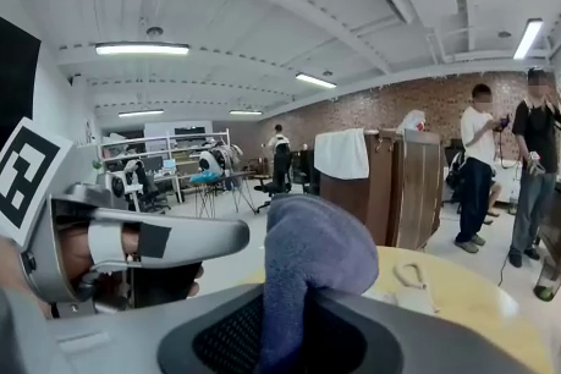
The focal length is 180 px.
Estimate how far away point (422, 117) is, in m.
0.940
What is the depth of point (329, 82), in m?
3.619
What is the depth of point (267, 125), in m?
5.828
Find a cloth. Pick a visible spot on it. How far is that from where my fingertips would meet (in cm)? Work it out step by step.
Where the fingertips would meet: pixel (274, 280), depth ≈ 10.7 cm
Cloth: pixel (340, 153), depth ≈ 88.4 cm
Forward = object depth - fingertip depth = 88.4 - 10.7 = 77.7 cm
Right of the fingertips ≈ 27.6 cm
Down from the fingertips ≈ -25.6 cm
Total distance = sqrt(forward^2 + right^2 + down^2) = sqrt(77.7^2 + 27.6^2 + (-25.6)^2) = 86.3 cm
